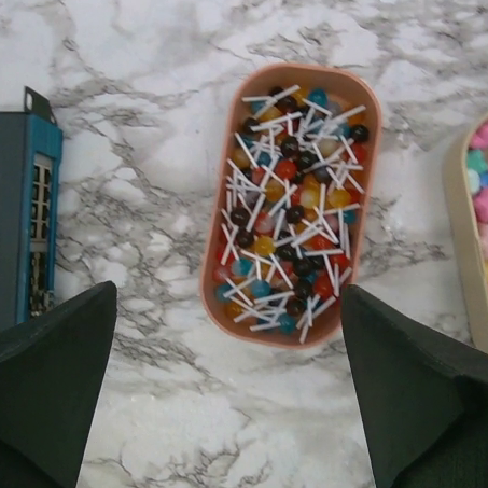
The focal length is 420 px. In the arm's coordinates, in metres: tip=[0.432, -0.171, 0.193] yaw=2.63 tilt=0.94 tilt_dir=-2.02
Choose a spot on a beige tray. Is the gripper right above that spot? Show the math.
Beige tray: at (462, 217)
Where the gripper would land: (255, 280)
Offset right in the picture ≈ 0.141 m
Offset up in the picture ≈ 0.043 m
Picture right, in the arm's axes = (cos(yaw), sin(yaw)) = (cos(2.63), sin(2.63)) = (-0.872, 0.490)
Picture up, in the arm's axes = (-sin(yaw), cos(yaw)) = (-0.490, -0.872)
Move = offset right * picture right + offset up * picture up = 0.141 * (-0.872, 0.490) + 0.043 * (-0.490, -0.872) = (-0.144, 0.032) m
Goal = tip + move = (0.432, -0.171) + (-0.144, 0.032) = (0.288, -0.139) m
Distance to move = sqrt((-0.144)^2 + 0.032^2) = 0.148 m
Lined up (within 0.02 m)? 0.148 >= 0.02, so no
